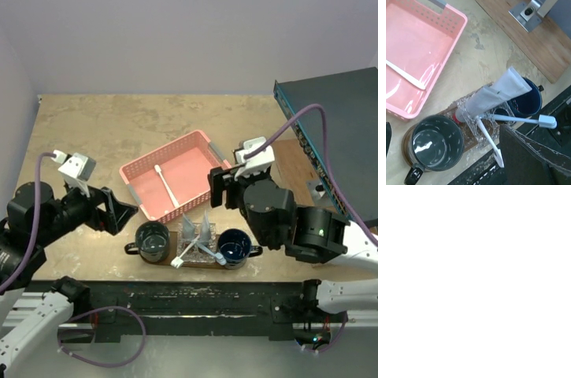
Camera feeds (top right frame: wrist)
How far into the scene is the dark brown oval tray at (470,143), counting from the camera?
420 millimetres
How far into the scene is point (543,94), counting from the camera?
624 millimetres
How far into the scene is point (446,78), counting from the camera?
497 millimetres
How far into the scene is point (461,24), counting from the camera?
495 millimetres
